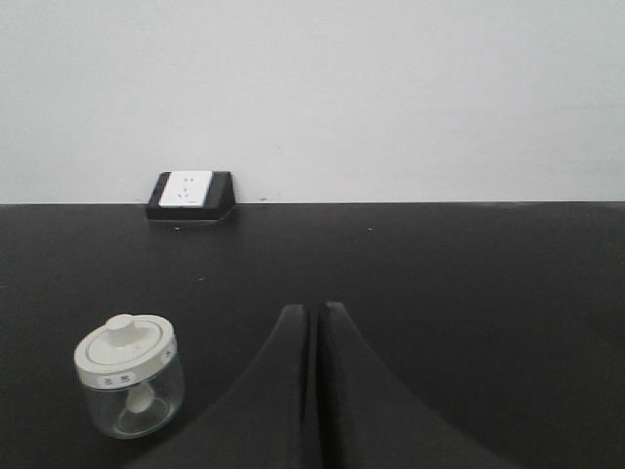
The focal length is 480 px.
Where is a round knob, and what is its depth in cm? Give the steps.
Location: (120, 326)
Edge pixels: (118, 315), (125, 344)
Apparent size = √((125 − 118)² + (344 − 315)²) = 30 px
Real size ≈ 2.6 cm
Distance = focal length × real size / apparent size = 480 × 2.6 / 30 = 41.6 cm
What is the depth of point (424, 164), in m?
0.89
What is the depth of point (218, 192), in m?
0.91
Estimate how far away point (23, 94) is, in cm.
95.1
